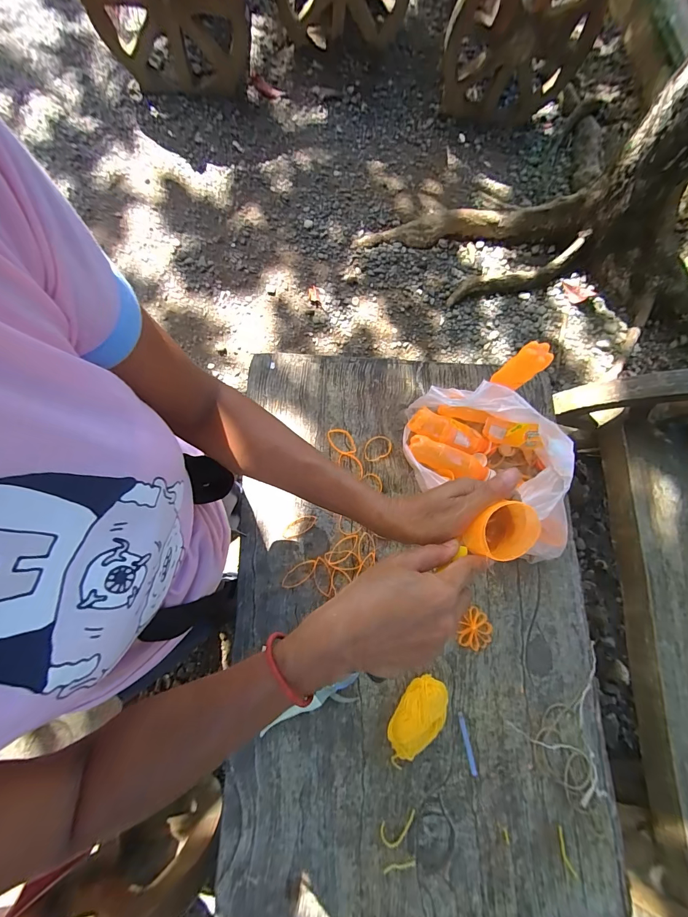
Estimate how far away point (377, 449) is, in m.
0.655
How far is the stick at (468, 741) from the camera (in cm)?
55.7
